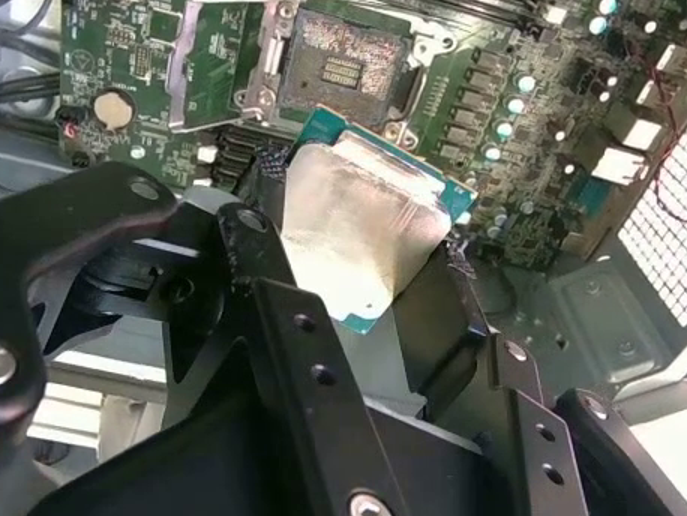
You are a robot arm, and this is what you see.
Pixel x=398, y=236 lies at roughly 14.7 cm from the camera.
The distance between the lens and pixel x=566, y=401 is 11.4 cm.
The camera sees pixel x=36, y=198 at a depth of 8.5 cm.
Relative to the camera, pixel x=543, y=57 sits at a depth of 30.7 cm.
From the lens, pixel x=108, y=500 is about 5.7 cm away.
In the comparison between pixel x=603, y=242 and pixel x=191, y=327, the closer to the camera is pixel x=191, y=327.
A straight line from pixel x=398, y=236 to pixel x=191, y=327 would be 6.0 cm long.
